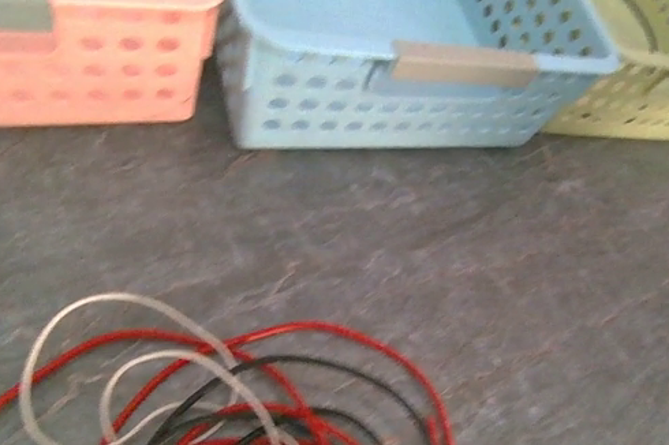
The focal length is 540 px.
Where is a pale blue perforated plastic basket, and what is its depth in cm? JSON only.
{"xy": [339, 56], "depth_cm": 22.5}
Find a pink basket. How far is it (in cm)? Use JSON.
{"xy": [108, 48], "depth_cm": 21.3}
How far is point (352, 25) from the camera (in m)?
0.351
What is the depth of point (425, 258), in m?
0.297
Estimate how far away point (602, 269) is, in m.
0.344
